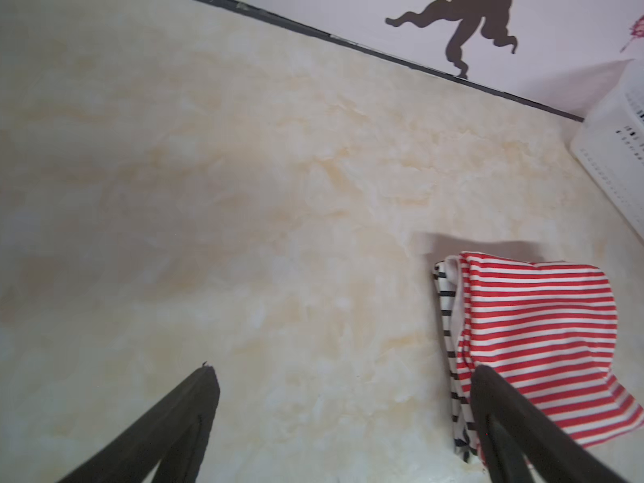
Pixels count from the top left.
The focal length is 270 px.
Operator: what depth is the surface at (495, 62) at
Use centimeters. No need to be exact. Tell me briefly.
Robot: Relative to the camera, the surface at (495, 62) sits at a depth of 46 centimeters.
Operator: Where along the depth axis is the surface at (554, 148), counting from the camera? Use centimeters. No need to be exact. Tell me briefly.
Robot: The surface at (554, 148) sits 48 centimeters from the camera.
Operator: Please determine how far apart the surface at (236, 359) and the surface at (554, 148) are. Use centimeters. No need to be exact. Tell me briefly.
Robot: The distance separating the surface at (236, 359) and the surface at (554, 148) is roughly 62 centimeters.
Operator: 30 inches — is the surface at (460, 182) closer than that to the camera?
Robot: Yep
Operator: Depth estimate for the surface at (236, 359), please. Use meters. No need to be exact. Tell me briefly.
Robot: Measured from the camera, the surface at (236, 359) is 0.21 meters away.
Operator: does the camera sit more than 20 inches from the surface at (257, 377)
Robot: Nope
